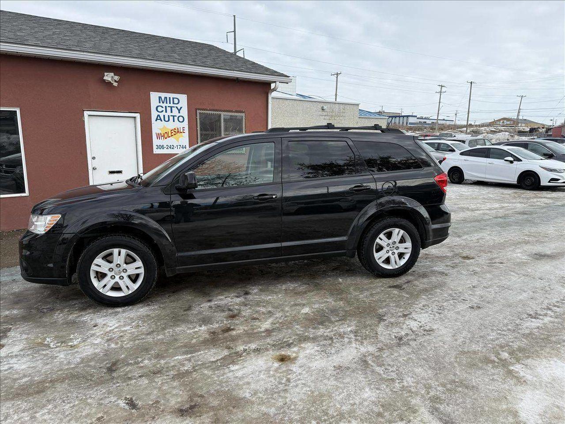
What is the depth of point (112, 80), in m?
8.21
